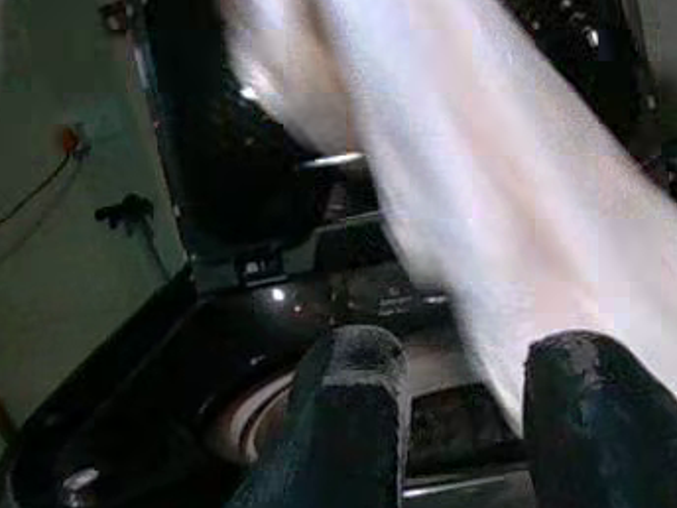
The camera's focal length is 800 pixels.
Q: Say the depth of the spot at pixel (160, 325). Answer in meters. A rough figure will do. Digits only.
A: 0.80
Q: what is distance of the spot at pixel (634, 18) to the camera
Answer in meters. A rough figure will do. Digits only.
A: 0.77
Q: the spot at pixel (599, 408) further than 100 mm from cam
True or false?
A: false
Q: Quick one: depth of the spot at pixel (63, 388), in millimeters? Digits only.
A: 679
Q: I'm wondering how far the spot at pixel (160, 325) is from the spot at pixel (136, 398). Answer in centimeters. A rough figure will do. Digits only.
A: 11
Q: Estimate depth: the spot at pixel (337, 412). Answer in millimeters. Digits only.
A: 76
